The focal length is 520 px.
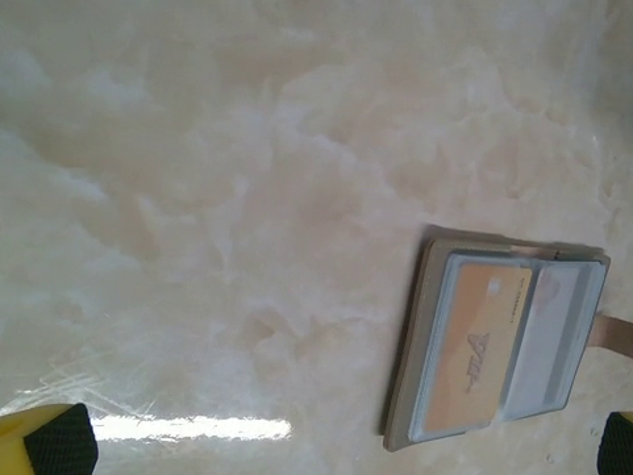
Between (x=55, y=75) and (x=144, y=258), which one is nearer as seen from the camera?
(x=55, y=75)

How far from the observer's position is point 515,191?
0.26 m

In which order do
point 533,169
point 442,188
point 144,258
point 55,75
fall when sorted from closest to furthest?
point 55,75
point 144,258
point 442,188
point 533,169

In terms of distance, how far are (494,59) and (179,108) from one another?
0.14 meters

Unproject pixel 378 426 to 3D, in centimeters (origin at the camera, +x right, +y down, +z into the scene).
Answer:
(3.0, 9.1, 24.5)

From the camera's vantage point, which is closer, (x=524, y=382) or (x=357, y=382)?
(x=357, y=382)

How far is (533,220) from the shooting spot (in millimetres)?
270

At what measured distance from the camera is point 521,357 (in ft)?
0.91

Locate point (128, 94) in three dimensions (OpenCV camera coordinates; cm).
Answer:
(-5.6, -4.3, 15.7)

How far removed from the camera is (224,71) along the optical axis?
6.66 inches

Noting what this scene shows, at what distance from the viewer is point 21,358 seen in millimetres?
158

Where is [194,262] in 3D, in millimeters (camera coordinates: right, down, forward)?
(-42, 9, 179)

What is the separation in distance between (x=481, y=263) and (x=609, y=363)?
7.39 inches

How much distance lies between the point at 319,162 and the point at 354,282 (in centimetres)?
5.4

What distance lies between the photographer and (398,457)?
258mm

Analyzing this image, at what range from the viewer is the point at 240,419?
20.3 cm

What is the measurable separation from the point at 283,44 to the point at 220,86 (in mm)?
27

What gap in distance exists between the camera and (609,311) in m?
0.34

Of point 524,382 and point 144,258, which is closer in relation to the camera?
point 144,258

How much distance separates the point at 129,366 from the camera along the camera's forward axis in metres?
0.18

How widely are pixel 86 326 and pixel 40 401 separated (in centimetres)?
2.7

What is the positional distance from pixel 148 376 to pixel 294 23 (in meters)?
0.13

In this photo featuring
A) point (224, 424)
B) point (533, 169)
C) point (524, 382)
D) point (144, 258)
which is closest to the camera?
point (144, 258)
